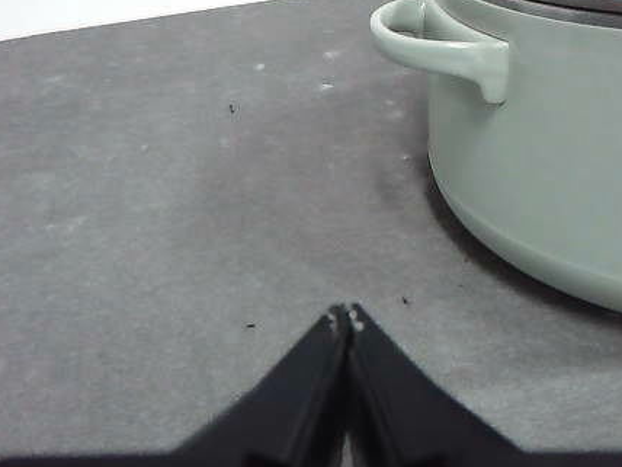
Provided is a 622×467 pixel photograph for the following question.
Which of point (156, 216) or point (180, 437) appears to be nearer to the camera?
point (180, 437)

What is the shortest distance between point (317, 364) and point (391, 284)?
221 mm

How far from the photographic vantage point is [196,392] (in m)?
0.284

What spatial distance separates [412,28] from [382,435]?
24.7 cm

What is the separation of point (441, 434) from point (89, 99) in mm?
540

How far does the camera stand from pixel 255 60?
1.958 ft

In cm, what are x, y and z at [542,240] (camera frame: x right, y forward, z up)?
(9.4, 26.6, -0.3)

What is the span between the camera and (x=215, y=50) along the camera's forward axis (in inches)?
24.91

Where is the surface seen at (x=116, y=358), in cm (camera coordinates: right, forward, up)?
(-8.7, 30.6, -5.6)

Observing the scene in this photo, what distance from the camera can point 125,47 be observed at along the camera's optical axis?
66.9 centimetres

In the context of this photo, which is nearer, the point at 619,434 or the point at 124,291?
the point at 619,434

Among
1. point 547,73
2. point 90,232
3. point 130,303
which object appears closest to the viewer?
point 547,73

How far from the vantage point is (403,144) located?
0.433 metres

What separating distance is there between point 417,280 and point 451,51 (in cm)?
12.1

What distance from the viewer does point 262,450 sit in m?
0.081

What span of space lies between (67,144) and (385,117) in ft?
0.775

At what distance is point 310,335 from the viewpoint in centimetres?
11.7

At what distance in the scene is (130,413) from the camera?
0.915ft

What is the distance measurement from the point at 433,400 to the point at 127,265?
29.5cm

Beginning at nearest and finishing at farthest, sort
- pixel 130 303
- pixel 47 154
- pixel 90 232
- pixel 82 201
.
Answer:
pixel 130 303, pixel 90 232, pixel 82 201, pixel 47 154

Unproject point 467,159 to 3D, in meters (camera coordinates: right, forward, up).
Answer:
(0.069, 0.287, 0.033)

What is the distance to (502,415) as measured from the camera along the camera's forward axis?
252 millimetres

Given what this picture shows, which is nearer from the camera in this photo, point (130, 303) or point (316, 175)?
point (130, 303)
